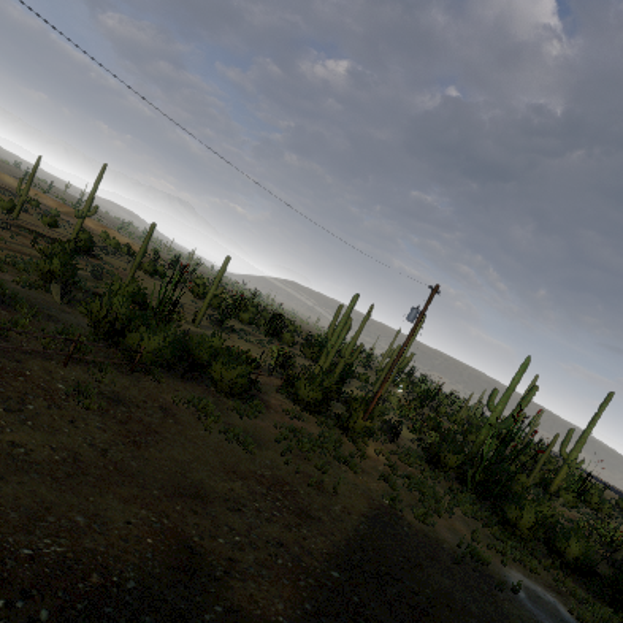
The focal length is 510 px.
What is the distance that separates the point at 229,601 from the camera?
675 cm

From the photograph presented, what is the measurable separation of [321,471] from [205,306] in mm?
23941

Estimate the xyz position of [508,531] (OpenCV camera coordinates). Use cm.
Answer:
(790, 889, 1967)

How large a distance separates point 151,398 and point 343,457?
779 centimetres

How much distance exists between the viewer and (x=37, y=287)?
22380mm

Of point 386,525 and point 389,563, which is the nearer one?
point 389,563

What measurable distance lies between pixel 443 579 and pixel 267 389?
13.6 m

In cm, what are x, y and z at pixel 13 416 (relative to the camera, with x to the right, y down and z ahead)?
(-561, 198, 919)

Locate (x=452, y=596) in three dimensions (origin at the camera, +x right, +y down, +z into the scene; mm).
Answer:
(3302, 6675, 11201)

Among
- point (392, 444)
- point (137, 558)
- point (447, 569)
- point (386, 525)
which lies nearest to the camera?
point (137, 558)

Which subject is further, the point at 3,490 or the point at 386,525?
the point at 386,525

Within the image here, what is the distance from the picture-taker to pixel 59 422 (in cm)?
992

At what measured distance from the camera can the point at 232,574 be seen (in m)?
7.49

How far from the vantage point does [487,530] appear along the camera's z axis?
783 inches

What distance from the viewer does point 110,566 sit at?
20.3ft

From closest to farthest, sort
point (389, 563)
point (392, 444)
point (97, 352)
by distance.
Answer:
point (389, 563) → point (97, 352) → point (392, 444)

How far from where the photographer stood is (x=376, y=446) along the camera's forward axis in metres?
24.5

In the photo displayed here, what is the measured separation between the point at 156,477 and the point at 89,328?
1069 cm

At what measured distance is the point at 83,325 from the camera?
18739mm

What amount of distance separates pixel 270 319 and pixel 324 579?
164ft

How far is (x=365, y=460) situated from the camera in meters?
20.7

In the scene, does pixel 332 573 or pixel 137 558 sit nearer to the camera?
pixel 137 558

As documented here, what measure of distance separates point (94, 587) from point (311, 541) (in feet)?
18.6
